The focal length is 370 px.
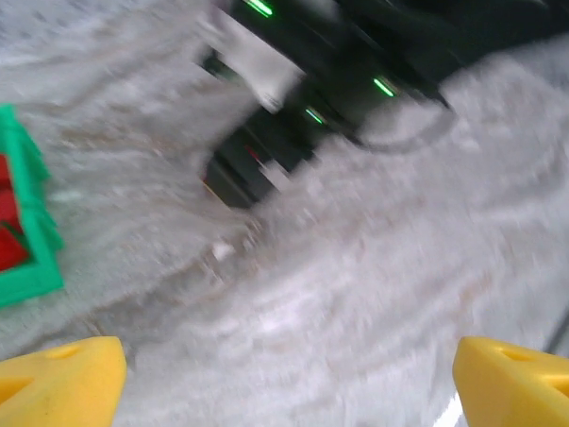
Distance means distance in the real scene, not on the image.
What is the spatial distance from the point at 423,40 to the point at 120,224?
12.97 inches

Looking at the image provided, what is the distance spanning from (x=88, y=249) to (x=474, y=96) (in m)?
0.562

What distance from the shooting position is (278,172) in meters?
0.300

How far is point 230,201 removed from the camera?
32.0 centimetres

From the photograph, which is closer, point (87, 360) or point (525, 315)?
point (87, 360)

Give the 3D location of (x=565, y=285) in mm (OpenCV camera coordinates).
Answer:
(315, 81, 410)

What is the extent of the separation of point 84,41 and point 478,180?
0.573 meters

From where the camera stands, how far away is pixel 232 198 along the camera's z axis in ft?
1.029

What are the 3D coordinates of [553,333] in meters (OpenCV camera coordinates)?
(0.280, 0.124, 0.381)

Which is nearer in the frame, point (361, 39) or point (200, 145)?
point (361, 39)

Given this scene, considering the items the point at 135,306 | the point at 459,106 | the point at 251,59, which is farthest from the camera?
the point at 459,106

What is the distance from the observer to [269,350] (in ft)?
1.114

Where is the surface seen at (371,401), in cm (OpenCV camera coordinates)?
(7.8, 16.8, 32.7)

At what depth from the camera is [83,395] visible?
76mm

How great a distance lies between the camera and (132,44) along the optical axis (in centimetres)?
52.9

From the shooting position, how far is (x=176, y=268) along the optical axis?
36.8cm

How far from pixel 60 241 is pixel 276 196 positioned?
0.736 feet

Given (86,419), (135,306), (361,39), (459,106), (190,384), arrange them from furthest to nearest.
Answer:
(459,106) → (135,306) → (190,384) → (361,39) → (86,419)

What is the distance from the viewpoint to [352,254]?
1.311 feet

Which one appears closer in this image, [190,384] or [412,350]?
[190,384]

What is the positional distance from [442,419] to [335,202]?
9.38 inches

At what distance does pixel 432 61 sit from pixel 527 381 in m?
0.167

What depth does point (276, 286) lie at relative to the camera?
37.1cm
